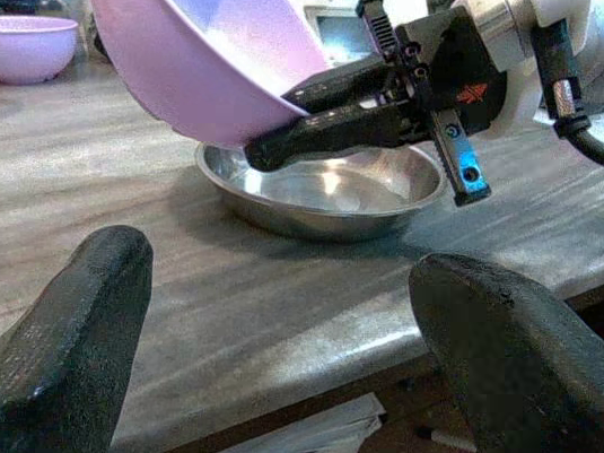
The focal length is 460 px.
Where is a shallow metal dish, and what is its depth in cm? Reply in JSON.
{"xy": [360, 197], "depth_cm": 30.1}
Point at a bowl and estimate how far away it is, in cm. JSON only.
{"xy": [19, 50], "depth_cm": 49.3}
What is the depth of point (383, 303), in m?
0.215
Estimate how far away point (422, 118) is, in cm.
20.5
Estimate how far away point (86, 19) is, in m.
0.661
